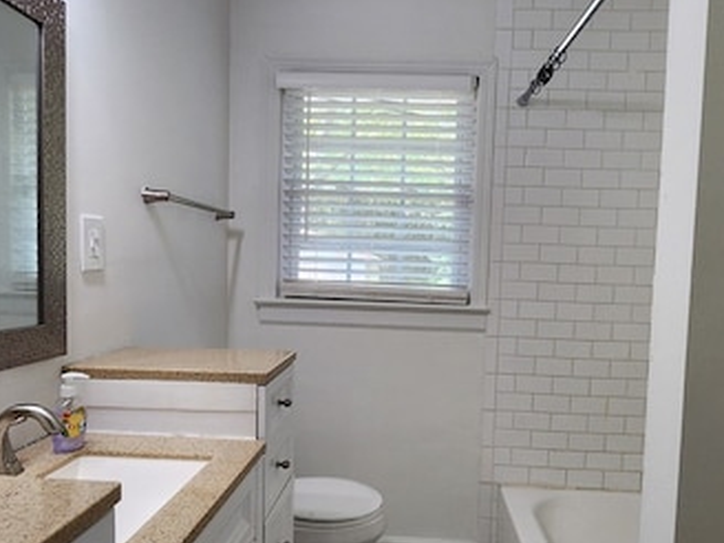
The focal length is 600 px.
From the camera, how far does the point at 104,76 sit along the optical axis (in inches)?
63.3

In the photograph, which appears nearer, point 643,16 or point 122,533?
point 122,533

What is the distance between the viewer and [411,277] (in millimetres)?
2632

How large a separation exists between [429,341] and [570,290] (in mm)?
640

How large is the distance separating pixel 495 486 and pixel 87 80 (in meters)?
2.17

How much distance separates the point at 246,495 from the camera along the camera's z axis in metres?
1.22

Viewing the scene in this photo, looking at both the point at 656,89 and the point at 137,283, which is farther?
the point at 656,89

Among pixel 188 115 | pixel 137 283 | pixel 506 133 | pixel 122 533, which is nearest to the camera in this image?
pixel 122 533

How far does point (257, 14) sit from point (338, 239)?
102cm

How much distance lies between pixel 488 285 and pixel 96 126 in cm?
165

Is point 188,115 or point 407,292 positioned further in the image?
point 407,292

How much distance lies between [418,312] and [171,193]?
1136 millimetres

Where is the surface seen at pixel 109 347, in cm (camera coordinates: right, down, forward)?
(-69, 21, 164)

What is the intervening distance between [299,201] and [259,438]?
4.81 feet

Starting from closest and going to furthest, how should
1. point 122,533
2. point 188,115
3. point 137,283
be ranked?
point 122,533
point 137,283
point 188,115

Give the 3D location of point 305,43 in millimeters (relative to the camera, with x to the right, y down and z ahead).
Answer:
(-237, -965, 2623)

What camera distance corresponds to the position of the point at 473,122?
2.59m

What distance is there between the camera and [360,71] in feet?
8.51

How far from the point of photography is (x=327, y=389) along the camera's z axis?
8.62 ft

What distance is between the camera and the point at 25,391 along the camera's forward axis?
1.28 meters

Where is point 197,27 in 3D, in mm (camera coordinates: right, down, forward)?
(-598, -884, 2258)

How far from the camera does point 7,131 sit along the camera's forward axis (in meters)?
1.24

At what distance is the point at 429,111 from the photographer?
103 inches
